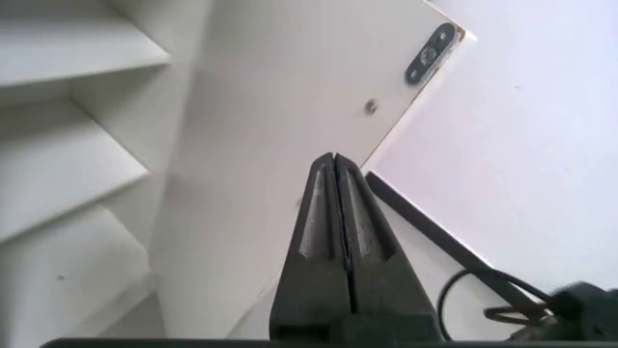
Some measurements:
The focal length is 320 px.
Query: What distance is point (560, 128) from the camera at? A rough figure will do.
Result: 46 cm.
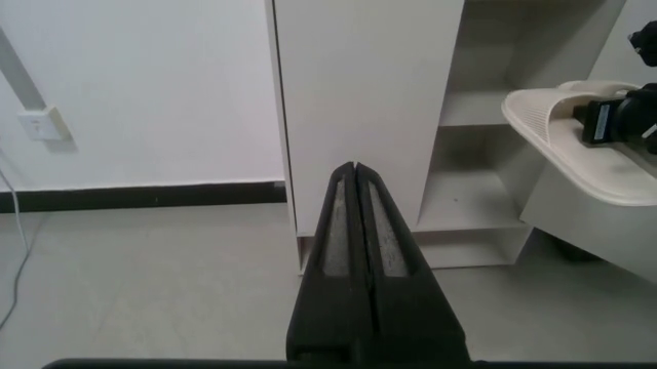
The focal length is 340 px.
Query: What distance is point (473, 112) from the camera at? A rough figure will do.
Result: 59 cm.
